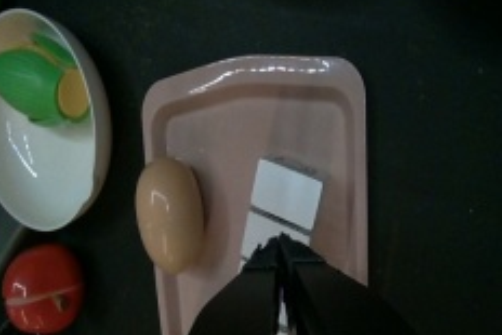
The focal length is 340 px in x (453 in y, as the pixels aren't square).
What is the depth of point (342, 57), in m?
0.21
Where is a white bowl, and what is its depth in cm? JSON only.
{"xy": [11, 165], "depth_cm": 27.6}
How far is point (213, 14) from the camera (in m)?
0.23
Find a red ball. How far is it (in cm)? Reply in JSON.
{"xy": [42, 284], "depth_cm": 26.3}
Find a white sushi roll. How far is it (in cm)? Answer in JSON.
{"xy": [286, 197], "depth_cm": 19.6}
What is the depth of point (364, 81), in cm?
20.6
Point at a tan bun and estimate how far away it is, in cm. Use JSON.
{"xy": [172, 212], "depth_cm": 22.1}
